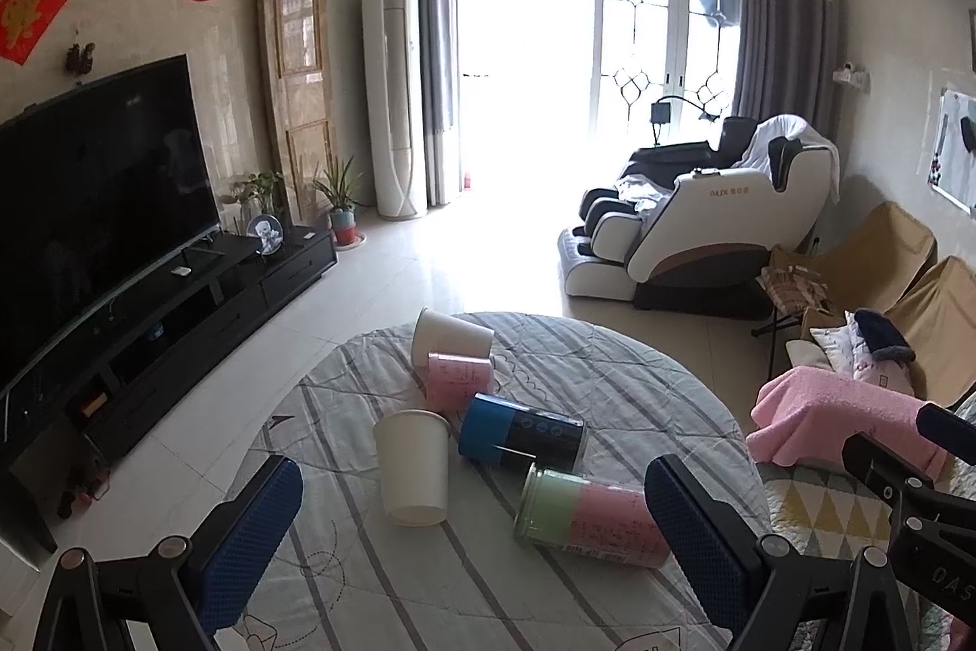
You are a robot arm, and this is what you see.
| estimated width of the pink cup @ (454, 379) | 6.6 cm |
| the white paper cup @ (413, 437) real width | 5.8 cm |
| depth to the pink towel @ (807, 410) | 62.4 cm |
